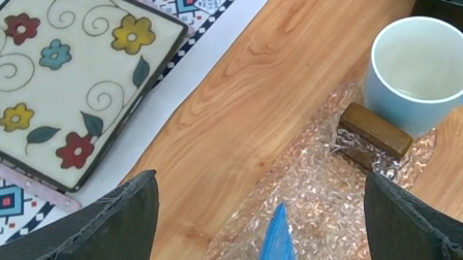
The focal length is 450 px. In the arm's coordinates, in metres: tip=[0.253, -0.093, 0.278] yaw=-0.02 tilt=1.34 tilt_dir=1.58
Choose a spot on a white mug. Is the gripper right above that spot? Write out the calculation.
White mug: at (425, 63)
Where the gripper would land: (279, 250)
Offset right in the picture ≈ 0.127 m
Offset up in the picture ≈ 0.180 m
Picture right, in the arm's axes = (cos(yaw), sin(yaw)) = (cos(-0.02), sin(-0.02)) = (1.000, -0.020)
Picture up, in the arm's axes = (-sin(yaw), cos(yaw)) = (0.020, 1.000)
Move = offset right × picture right + offset up × picture up = 0.127 × (1.000, -0.020) + 0.180 × (0.020, 1.000) = (0.131, 0.177) m
New position = tip + move = (0.253, -0.093) + (0.131, 0.177) = (0.384, 0.084) m
Length of the move = √(0.131² + 0.177²) = 0.220 m
Lined up (within 0.02 m)? 0.220 ≥ 0.02, so no
